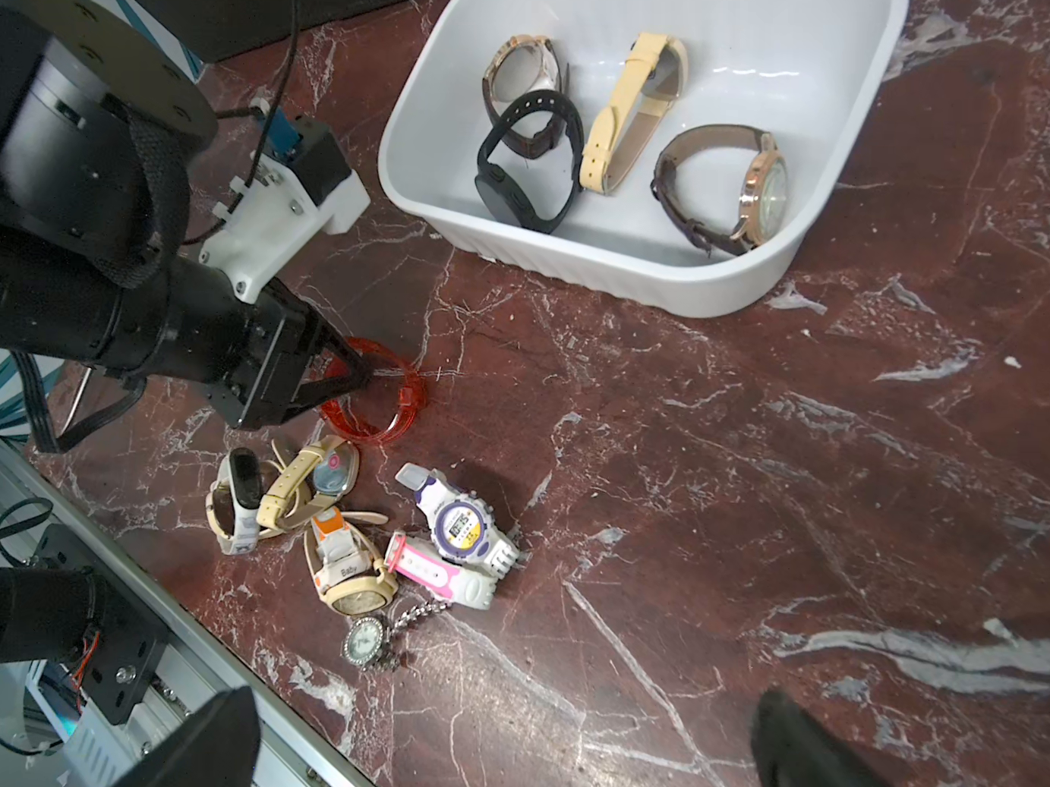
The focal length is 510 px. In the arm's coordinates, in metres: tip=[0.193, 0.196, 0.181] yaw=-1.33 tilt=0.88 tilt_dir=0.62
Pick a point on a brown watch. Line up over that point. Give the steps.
Brown watch: pixel (767, 183)
Going straight down, the gripper lands at: (642, 656)
Gap right in the picture ~ 0.080 m
Gap up in the picture ~ 0.193 m
Picture right, in the arm's axes = (cos(yaw), sin(yaw)) = (cos(-1.33), sin(-1.33)) = (0.238, -0.971)
Picture up, in the arm's axes = (-sin(yaw), cos(yaw)) = (0.971, 0.238)
Move = gap right * picture right + gap up * picture up = 0.080 * (0.238, -0.971) + 0.193 * (0.971, 0.238) = (0.206, -0.032) m
New position = tip + move = (0.193, 0.196) + (0.206, -0.032) = (0.399, 0.164) m
Length of the move = sqrt(0.206**2 + (-0.032)**2) = 0.208 m
Lined up before the move (within 0.02 m)? 0.208 >= 0.02, so no
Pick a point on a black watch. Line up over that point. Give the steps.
Black watch: pixel (499, 190)
Going straight down, the gripper lands at: (642, 656)
Gap right in the picture ~ -0.051 m
Gap up in the picture ~ 0.232 m
Picture right, in the arm's axes = (cos(yaw), sin(yaw)) = (cos(-1.33), sin(-1.33)) = (0.238, -0.971)
Picture up, in the arm's axes = (-sin(yaw), cos(yaw)) = (0.971, 0.238)
Move = gap right * picture right + gap up * picture up = -0.051 * (0.238, -0.971) + 0.232 * (0.971, 0.238) = (0.213, 0.105) m
New position = tip + move = (0.193, 0.196) + (0.213, 0.105) = (0.406, 0.301) m
Length of the move = sqrt(0.213**2 + 0.105**2) = 0.237 m
Lined up before the move (within 0.02 m)? 0.237 >= 0.02, so no
